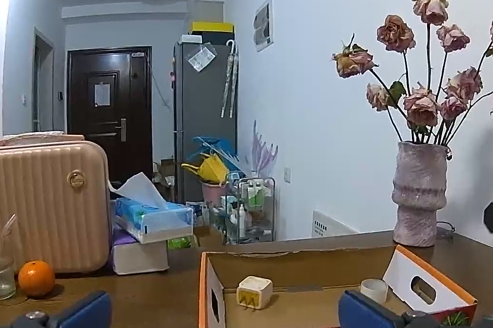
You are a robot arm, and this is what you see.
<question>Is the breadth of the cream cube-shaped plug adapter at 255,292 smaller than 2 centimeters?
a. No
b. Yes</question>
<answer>a. No</answer>
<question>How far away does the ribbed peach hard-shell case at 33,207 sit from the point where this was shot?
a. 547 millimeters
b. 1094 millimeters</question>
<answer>a. 547 millimeters</answer>
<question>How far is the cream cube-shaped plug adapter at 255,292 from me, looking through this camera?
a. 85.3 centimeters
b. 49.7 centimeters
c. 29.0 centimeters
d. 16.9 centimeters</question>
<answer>b. 49.7 centimeters</answer>
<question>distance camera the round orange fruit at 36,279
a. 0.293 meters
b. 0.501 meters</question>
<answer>b. 0.501 meters</answer>
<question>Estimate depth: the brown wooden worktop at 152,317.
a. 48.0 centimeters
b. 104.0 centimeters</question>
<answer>a. 48.0 centimeters</answer>
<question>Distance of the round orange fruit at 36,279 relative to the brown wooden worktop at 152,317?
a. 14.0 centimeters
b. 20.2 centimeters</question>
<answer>b. 20.2 centimeters</answer>
